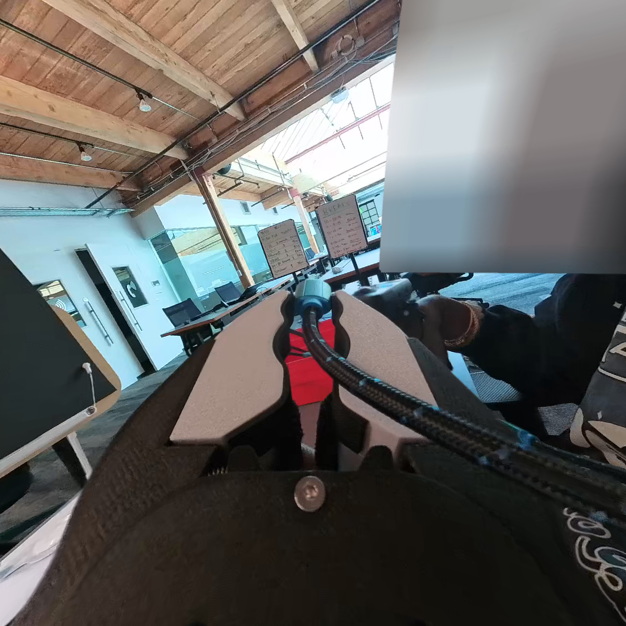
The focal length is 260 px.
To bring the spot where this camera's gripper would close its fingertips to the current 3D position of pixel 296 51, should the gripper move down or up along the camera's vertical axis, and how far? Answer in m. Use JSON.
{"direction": "up", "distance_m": 3.458}

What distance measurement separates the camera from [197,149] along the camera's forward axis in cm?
457.2

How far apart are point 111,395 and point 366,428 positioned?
23.86 inches

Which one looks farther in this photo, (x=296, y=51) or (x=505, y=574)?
(x=296, y=51)

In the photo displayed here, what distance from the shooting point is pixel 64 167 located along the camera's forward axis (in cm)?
387.8

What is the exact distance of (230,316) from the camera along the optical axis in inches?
110.29

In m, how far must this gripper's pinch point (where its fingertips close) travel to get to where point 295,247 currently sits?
1.613

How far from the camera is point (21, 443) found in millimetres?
387

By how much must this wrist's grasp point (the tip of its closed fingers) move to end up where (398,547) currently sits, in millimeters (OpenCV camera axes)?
(15, 48, -101)

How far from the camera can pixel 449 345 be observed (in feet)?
1.156

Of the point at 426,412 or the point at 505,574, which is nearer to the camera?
the point at 505,574

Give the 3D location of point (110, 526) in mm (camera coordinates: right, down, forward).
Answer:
(-37, 39, 49)

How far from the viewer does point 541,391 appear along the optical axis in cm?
36.9

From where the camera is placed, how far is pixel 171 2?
236.5 centimetres

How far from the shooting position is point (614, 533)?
193mm

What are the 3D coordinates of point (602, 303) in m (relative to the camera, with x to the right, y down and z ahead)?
(0.321, -0.011, 0.291)

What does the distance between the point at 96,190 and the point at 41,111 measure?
2401 mm

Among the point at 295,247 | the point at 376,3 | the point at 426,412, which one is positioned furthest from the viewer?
the point at 376,3

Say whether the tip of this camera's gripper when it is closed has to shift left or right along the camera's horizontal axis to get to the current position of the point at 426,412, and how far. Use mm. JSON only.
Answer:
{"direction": "right", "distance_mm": 27}

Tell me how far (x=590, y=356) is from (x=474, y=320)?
12.7 centimetres

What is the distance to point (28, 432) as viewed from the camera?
1.305ft

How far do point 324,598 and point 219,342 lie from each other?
0.235 feet

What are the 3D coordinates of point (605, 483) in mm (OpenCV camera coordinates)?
(46, 27, 41)

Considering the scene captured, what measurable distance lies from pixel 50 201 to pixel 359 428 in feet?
19.866

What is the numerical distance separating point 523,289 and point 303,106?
3.770 m

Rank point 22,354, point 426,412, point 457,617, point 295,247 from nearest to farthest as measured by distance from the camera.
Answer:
point 457,617 < point 426,412 < point 22,354 < point 295,247
